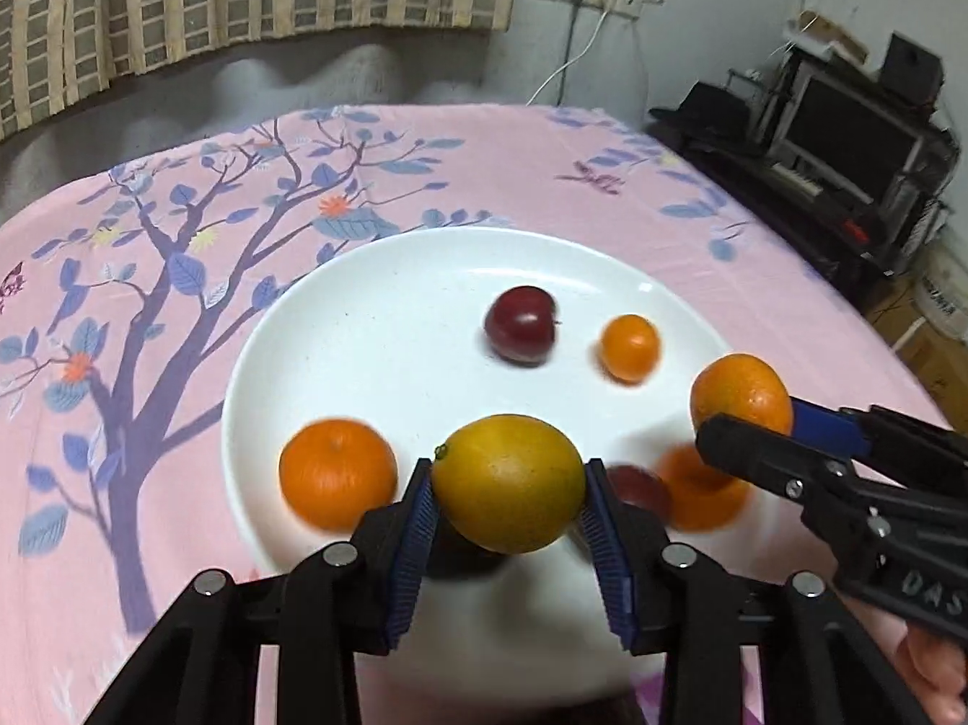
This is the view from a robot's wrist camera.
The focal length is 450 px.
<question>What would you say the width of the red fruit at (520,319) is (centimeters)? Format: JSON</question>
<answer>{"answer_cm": 3.5}</answer>
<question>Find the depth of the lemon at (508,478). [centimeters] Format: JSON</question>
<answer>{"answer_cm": 10.0}</answer>
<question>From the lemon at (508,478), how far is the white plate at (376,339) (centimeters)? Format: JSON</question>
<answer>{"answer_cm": 15.5}</answer>
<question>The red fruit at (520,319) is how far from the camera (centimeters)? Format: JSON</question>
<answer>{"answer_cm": 21.9}</answer>
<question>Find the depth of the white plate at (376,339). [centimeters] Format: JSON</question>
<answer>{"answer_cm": 23.1}</answer>
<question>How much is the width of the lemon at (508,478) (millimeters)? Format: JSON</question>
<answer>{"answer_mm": 37}</answer>
